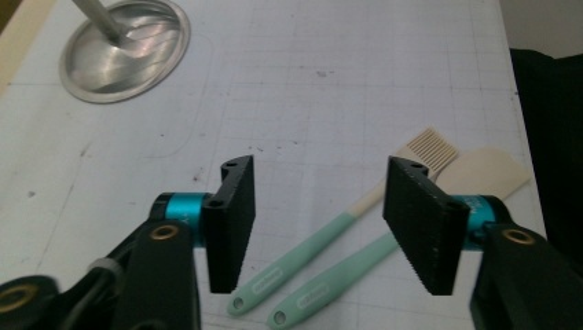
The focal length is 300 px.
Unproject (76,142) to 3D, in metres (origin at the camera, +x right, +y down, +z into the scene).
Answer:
(-0.205, -0.021, 0.282)

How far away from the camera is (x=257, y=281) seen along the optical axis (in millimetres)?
208

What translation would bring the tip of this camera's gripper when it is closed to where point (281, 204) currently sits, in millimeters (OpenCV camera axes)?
(-18, 23, 119)

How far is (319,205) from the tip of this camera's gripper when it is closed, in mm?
118

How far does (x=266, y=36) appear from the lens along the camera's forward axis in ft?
0.995

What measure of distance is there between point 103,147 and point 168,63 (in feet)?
0.338

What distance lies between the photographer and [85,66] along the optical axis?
0.314m

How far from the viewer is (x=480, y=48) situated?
265 millimetres

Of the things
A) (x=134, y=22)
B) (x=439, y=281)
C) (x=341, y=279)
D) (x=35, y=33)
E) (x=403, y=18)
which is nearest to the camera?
(x=439, y=281)

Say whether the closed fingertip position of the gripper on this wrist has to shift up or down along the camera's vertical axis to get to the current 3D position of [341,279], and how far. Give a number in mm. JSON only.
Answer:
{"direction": "down", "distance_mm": 71}

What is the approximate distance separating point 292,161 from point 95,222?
171 millimetres

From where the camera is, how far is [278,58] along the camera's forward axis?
290 millimetres

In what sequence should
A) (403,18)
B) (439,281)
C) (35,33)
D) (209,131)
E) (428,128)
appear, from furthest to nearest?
(35,33), (403,18), (209,131), (428,128), (439,281)

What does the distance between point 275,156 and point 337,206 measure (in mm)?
66

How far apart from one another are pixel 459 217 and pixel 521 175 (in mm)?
195

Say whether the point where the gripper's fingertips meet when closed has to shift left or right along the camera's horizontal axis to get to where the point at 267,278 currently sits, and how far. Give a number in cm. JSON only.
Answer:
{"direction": "left", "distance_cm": 2.7}

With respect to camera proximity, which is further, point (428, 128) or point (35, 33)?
point (35, 33)

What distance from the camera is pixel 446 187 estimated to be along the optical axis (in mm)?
220

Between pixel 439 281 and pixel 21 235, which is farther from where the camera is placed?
pixel 21 235

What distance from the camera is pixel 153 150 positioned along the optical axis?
0.267 meters

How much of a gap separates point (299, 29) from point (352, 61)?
68 mm

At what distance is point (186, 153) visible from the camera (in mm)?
262

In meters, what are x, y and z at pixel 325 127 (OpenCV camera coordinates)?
(0.028, -0.032, 0.254)

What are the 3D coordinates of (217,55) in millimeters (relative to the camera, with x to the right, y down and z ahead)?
(-75, -110, 302)

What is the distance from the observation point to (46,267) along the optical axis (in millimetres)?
237

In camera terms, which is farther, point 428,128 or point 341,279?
point 428,128

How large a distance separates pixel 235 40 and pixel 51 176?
0.216m
